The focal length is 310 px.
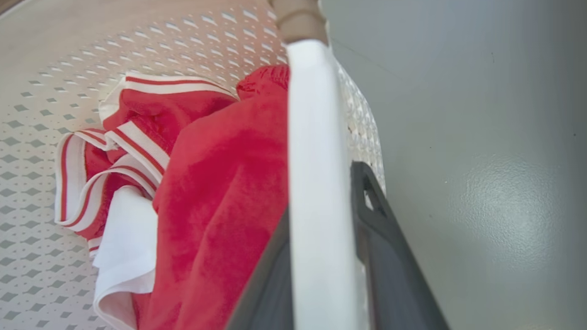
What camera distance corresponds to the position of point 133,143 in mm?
218

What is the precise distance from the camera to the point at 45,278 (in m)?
0.236

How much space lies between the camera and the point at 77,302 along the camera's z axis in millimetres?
237

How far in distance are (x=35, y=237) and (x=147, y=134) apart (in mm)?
118

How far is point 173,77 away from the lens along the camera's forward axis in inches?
8.16

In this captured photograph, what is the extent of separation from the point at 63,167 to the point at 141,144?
0.236 feet

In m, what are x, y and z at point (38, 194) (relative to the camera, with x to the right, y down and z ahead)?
(-0.186, 0.021, 0.241)

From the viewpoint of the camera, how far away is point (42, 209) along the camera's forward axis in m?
0.242

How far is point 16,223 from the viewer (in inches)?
9.24

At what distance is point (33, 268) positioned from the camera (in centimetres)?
23.5

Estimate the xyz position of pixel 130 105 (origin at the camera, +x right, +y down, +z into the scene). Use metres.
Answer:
(-0.111, -0.041, 0.218)

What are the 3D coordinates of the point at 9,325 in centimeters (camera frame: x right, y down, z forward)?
(-18.2, 10.3, 21.2)

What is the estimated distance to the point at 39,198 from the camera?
0.241 m

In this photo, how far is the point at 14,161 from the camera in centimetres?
23.5
